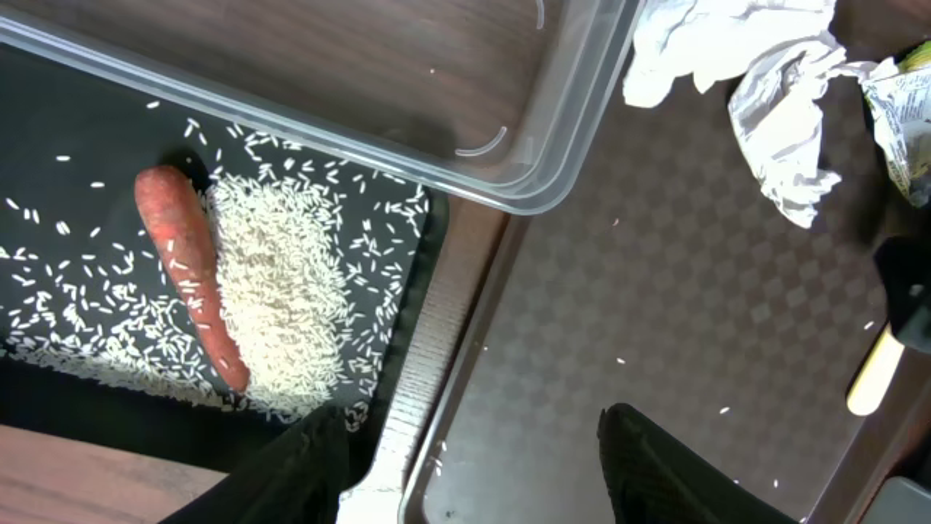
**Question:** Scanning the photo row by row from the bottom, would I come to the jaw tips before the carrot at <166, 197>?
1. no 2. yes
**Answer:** 2.

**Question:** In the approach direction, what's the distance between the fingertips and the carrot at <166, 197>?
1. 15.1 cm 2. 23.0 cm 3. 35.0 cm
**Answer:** 1.

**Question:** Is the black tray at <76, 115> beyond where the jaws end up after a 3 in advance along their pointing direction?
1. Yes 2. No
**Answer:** 1.

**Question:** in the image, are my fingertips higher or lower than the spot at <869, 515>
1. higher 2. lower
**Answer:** 1.

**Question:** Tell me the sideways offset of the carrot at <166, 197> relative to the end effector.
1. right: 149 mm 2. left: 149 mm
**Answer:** 2.

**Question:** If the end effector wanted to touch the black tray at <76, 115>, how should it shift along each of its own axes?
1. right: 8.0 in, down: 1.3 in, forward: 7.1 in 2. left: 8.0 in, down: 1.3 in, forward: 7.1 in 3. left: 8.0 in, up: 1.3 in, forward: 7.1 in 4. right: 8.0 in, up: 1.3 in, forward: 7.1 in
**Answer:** 3.

